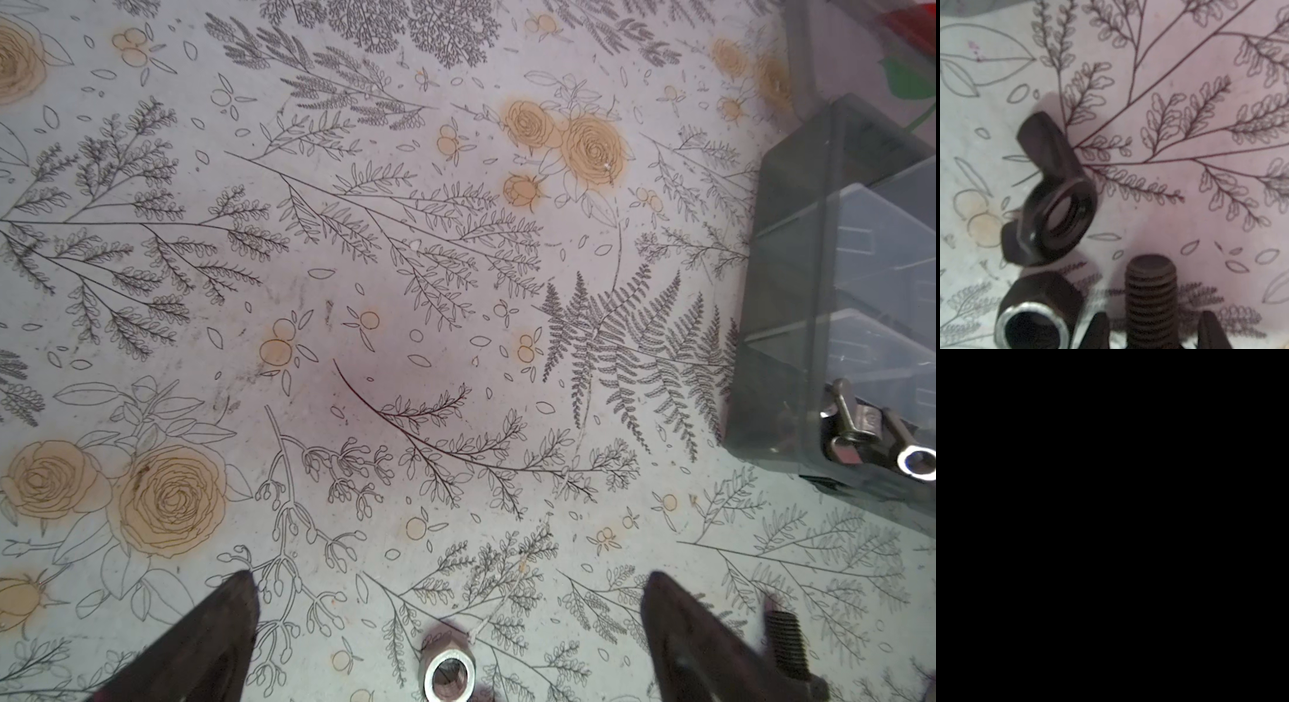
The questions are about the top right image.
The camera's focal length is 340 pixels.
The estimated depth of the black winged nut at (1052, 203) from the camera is 8 cm.
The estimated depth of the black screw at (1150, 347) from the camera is 9 cm.
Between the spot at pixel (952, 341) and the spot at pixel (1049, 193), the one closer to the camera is the spot at pixel (1049, 193).
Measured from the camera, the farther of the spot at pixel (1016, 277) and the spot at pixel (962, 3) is the spot at pixel (1016, 277).
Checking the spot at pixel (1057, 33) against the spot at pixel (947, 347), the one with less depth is the spot at pixel (1057, 33).
